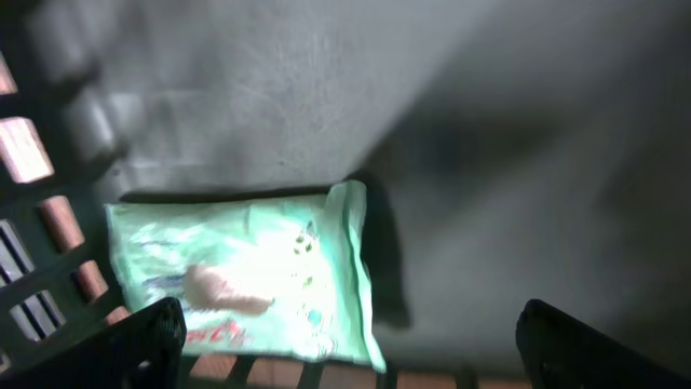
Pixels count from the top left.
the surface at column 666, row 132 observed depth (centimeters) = 12
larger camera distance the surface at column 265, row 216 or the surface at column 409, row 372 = surface at column 409, row 372
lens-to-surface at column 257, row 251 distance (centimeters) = 14
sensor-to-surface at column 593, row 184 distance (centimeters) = 13
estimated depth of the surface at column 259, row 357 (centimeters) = 17
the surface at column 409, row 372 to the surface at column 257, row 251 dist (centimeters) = 9
